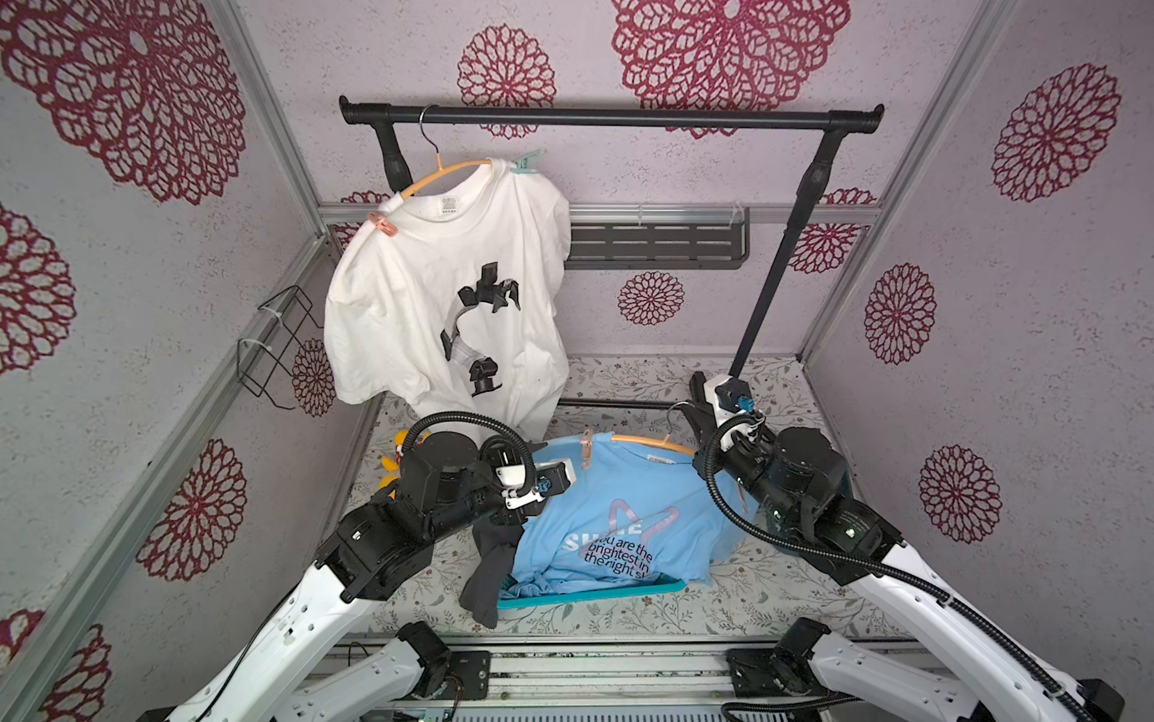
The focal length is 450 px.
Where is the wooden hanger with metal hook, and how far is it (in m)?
(442, 170), 0.612 m
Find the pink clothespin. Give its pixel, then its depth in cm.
(388, 227), 58.1 cm
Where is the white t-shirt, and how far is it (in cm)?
(390, 301), 65.6 cm
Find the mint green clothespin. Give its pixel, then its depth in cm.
(522, 167), 68.4 cm
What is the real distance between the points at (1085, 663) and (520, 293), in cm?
98.2
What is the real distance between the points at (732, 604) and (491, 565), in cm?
45.2
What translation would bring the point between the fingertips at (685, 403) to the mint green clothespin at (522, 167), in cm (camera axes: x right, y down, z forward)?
-24.1, -36.0, 3.3
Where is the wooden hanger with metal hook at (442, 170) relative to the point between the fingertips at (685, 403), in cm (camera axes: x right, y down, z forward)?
-34.3, -31.8, -3.9
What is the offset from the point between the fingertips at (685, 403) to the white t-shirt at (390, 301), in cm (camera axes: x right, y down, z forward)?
-43.1, -15.0, 0.5
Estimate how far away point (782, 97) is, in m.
0.801
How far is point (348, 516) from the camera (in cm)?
44.4
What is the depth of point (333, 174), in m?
0.894
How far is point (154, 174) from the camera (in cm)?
59.4
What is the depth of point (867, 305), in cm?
103.8
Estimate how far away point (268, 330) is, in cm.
77.0
